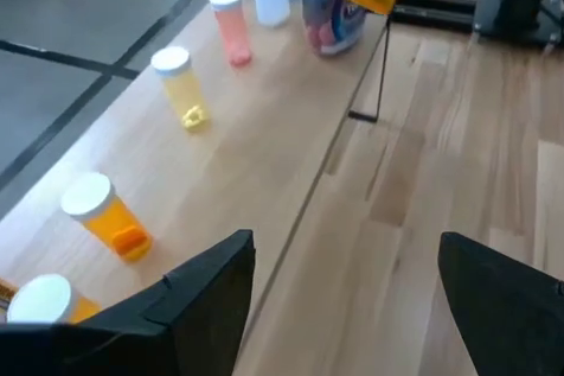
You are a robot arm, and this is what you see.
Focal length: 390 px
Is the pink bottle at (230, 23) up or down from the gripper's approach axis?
Up.
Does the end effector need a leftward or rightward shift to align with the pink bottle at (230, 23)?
Left.
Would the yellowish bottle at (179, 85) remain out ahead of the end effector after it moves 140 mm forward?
Yes.
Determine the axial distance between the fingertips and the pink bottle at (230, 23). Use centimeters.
About 25.4 cm.
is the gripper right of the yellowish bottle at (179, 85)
Yes.
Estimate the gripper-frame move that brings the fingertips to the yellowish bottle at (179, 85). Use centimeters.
11.2 cm left, 2.7 cm up and 18.7 cm forward.
